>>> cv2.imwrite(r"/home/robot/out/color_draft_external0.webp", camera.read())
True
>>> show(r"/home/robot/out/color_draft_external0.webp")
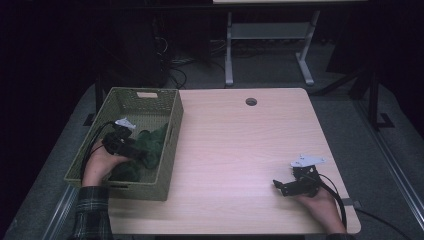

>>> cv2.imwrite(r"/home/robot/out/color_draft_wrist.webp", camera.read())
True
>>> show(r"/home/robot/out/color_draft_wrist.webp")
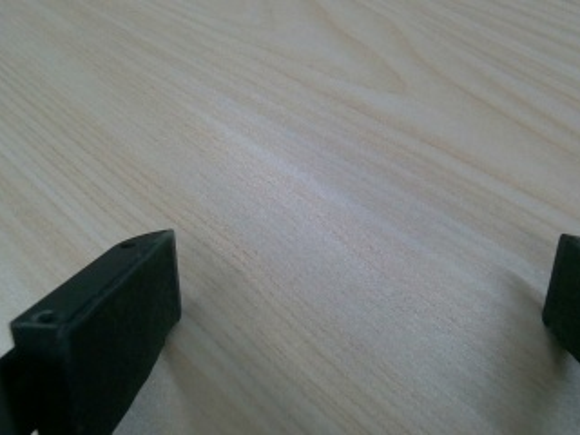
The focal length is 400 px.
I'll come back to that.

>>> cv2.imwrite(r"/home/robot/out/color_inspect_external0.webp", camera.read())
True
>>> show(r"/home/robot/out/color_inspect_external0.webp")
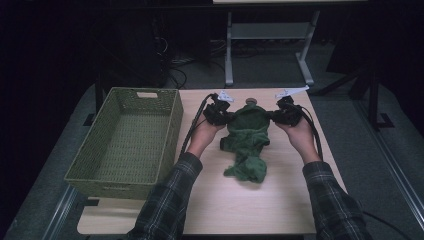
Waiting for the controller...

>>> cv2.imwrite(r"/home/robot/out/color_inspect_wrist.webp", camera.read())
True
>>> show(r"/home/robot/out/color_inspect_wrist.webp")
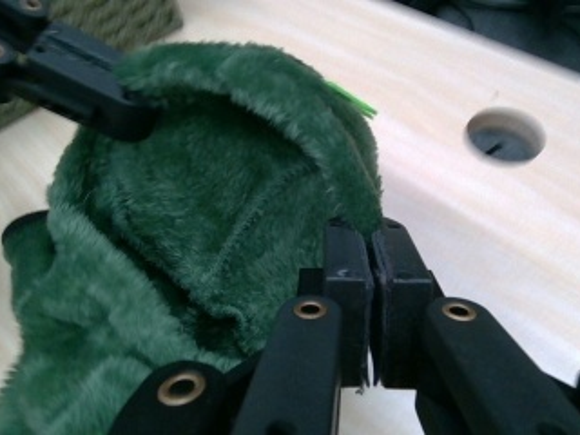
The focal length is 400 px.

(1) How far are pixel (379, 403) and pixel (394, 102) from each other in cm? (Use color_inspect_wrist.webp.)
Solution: About 20.1cm.
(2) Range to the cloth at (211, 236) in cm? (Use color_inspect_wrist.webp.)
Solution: Its depth is about 14.6cm.
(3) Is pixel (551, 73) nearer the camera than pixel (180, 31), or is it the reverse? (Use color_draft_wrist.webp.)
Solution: That would be pixel (551, 73).
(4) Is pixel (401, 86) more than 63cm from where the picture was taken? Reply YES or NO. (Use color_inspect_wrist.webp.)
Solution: NO
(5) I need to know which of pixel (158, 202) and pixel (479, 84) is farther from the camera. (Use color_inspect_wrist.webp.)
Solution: Pixel (479, 84), it's more distant.
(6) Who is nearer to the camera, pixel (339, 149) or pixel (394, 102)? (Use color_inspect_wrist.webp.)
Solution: Pixel (339, 149), by the look of it.
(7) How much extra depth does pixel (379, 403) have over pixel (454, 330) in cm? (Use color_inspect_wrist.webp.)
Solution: It's 11.8cm farther away.
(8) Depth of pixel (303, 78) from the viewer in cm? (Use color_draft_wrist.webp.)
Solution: Roughly 13.6cm.
